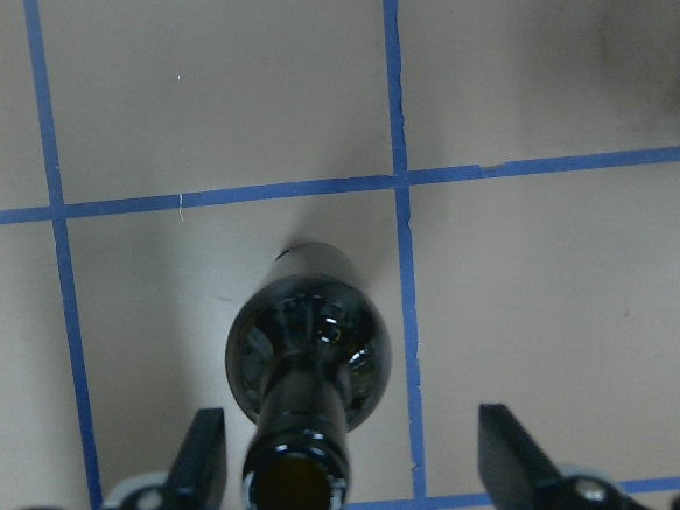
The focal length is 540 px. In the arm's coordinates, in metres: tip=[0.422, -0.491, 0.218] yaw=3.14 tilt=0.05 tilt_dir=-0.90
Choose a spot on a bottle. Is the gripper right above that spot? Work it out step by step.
Bottle: pixel (308, 346)
Where the gripper would land: (350, 429)
Gap right in the image ≈ -0.014 m
Gap up in the image ≈ 0.013 m
Image right, in the arm's axes = (cos(yaw), sin(yaw)) = (cos(3.14), sin(3.14)) = (-1.000, 0.002)
Image up, in the arm's axes = (-sin(yaw), cos(yaw)) = (-0.002, -1.000)
Move = gap right * image right + gap up * image up = -0.014 * (-1.000, 0.002) + 0.013 * (-0.002, -1.000) = (0.014, -0.013) m
New position = tip + move = (0.422, -0.491) + (0.014, -0.013) = (0.436, -0.504) m
Distance to move = sqrt(0.014^2 + (-0.013)^2) = 0.019 m
Lined up (within 0.02 m)? 0.019 < 0.02, so yes
